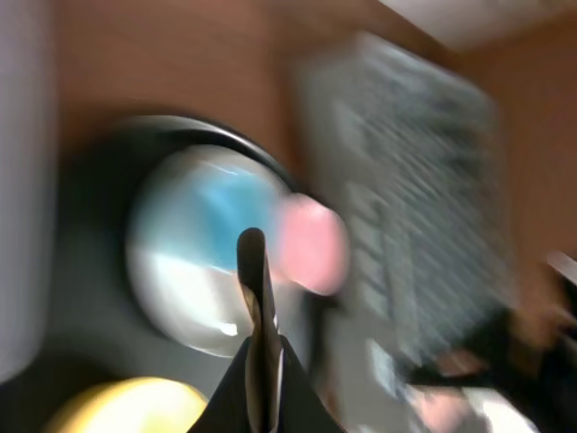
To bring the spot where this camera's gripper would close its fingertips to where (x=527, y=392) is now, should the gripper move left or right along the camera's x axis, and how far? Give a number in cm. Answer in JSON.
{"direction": "right", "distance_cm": 15.2}

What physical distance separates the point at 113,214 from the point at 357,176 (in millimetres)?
285

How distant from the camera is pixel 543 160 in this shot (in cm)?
80.9

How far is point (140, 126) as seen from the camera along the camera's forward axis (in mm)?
321

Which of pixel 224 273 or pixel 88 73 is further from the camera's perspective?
pixel 224 273

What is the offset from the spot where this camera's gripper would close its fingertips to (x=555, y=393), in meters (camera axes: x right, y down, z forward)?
(0.160, 0.069, 0.136)

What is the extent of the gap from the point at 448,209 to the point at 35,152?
0.570 meters

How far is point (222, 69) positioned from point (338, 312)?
0.320 meters

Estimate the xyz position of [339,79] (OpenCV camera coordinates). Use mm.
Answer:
(62, -166, 480)

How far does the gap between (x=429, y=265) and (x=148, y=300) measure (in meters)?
0.418

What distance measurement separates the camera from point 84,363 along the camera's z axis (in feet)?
0.893

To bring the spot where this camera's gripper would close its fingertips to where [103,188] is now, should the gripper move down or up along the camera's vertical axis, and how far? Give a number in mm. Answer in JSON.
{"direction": "up", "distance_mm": 56}

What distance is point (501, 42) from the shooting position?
2.850 feet

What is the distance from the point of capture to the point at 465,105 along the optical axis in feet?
2.177

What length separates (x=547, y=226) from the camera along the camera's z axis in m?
0.805

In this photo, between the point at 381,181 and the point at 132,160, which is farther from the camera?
the point at 381,181

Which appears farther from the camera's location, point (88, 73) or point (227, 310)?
point (227, 310)

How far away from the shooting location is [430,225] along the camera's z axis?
1.912 ft

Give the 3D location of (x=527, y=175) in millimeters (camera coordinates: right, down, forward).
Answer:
(492, -86, 827)

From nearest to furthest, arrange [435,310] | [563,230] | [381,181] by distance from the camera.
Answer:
[381,181]
[435,310]
[563,230]

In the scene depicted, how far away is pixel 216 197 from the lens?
0.277 m

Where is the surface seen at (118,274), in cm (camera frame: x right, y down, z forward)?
(-13.2, 4.5, 29.6)

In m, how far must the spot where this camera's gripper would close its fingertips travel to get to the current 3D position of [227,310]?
0.284

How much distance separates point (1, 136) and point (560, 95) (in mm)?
932

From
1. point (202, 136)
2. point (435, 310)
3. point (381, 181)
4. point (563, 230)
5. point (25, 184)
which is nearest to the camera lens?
point (25, 184)

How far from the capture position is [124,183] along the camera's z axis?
0.997ft

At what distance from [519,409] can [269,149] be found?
1.050ft
